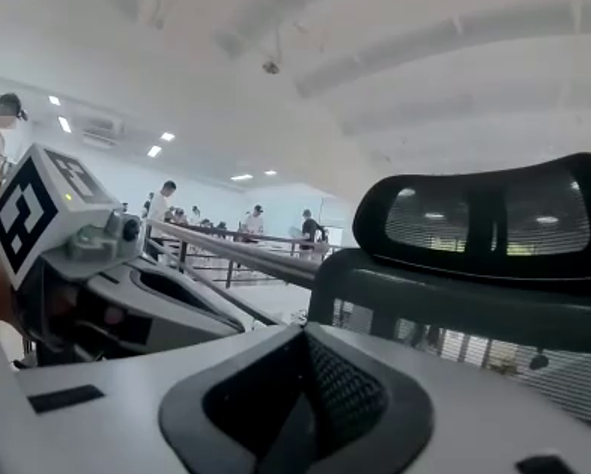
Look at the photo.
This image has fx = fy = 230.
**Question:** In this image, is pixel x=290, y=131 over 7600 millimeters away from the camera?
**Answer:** Nope

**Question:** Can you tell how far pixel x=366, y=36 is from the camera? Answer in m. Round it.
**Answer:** 2.23 meters

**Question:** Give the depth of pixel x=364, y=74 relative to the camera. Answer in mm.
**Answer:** 2900 millimeters

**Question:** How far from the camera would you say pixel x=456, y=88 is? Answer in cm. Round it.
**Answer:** 254 centimeters

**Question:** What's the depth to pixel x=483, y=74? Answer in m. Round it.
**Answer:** 2.10 meters

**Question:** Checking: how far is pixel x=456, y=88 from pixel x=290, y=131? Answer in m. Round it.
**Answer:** 2.95 meters

